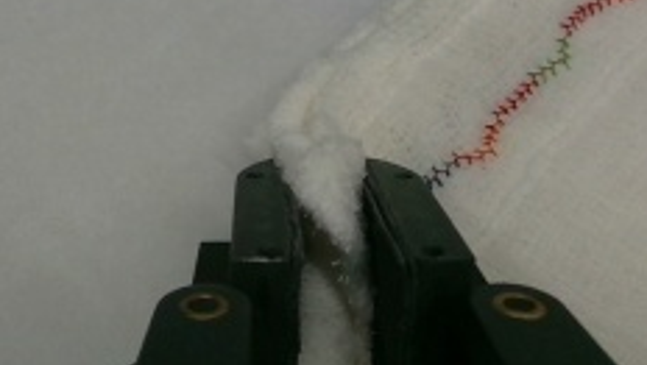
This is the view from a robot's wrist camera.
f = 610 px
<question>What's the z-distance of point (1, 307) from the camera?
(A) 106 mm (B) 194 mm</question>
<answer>(A) 106 mm</answer>
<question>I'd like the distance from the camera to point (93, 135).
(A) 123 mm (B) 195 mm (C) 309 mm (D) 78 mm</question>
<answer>(A) 123 mm</answer>
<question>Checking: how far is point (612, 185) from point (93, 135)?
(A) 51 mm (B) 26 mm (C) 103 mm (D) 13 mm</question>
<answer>(C) 103 mm</answer>
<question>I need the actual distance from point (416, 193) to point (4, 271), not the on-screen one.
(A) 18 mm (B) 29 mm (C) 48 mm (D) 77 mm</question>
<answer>(D) 77 mm</answer>
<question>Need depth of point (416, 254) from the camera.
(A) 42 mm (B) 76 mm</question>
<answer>(B) 76 mm</answer>
